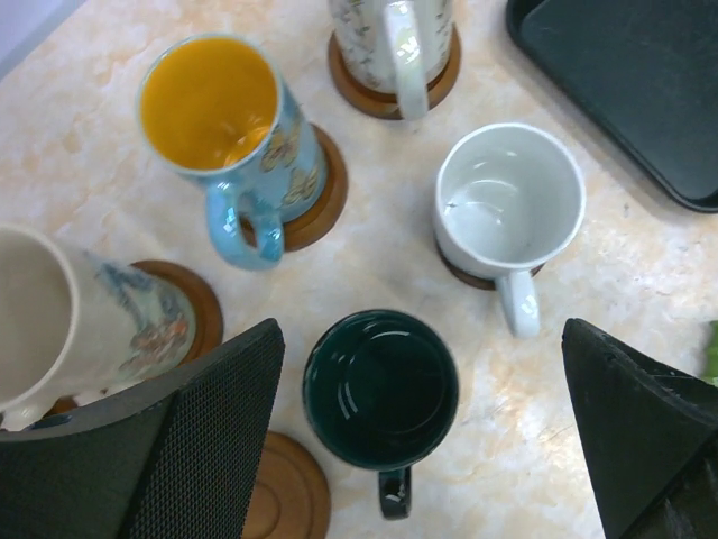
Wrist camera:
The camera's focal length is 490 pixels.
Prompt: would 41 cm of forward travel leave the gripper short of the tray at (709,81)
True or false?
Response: false

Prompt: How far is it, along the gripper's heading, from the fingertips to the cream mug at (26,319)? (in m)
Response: approx. 0.081 m

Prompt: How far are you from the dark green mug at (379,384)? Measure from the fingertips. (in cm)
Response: approx. 21.6 cm

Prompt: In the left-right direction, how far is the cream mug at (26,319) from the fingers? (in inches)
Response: 9.4 in left

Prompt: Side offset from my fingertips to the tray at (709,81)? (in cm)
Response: 23.4 cm right

